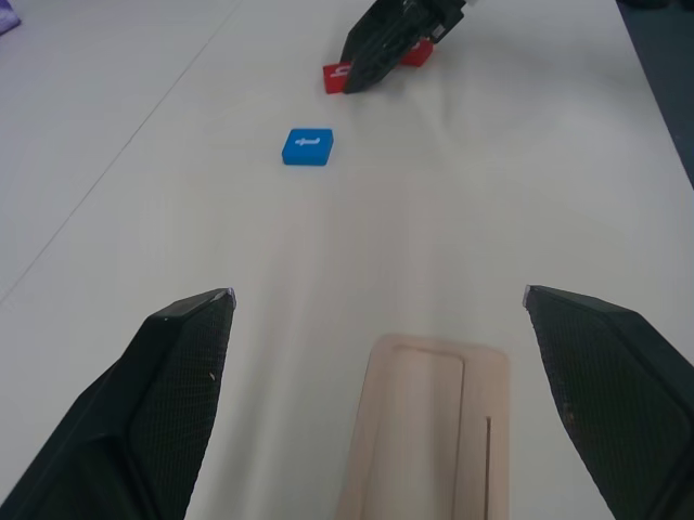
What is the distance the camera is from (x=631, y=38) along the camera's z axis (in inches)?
13.76

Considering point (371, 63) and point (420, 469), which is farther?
point (371, 63)

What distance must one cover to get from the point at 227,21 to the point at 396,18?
0.861 ft

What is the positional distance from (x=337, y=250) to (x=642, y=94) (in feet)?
0.84

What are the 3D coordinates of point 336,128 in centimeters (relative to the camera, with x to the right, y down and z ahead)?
(-0.8, -10.1, 32.3)

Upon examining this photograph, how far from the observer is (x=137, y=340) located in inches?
2.78

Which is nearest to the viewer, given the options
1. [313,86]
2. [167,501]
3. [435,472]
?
[167,501]

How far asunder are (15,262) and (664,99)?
0.45 m

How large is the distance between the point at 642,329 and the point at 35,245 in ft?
1.09

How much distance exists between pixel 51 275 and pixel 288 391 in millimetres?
178

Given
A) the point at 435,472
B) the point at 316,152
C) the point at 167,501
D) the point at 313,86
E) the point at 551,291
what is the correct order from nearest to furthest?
the point at 167,501
the point at 551,291
the point at 435,472
the point at 316,152
the point at 313,86

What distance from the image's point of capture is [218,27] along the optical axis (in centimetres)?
46.3

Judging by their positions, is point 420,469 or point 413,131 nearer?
point 420,469

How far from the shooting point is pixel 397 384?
0.636 feet

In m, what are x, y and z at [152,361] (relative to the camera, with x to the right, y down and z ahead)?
(-0.030, 0.016, 0.066)

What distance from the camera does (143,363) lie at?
0.07m

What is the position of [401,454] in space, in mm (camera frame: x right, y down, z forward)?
(22, 79, 175)

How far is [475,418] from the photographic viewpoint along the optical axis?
17.8 centimetres

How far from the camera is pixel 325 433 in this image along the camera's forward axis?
0.18 meters

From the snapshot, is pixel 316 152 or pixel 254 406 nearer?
pixel 254 406

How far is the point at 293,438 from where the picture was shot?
0.18m

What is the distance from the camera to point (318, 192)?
0.28m

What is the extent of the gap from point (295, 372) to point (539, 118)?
0.24 m
